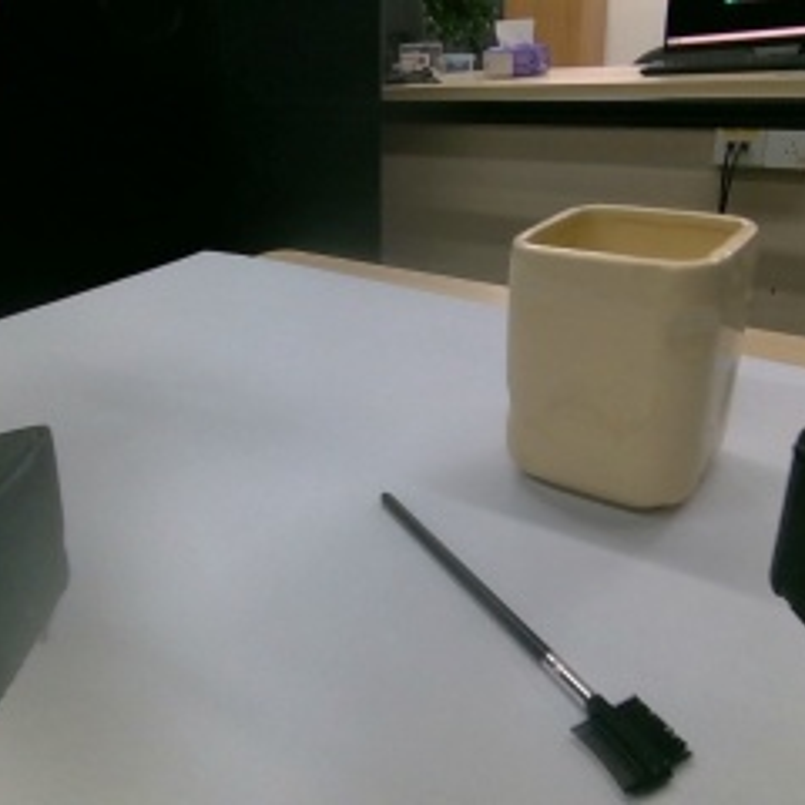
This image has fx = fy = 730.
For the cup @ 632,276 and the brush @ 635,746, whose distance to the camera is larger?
cup
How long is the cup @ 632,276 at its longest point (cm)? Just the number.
13.4
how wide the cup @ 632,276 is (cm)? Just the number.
9.1
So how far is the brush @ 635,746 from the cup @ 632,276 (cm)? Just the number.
15.5
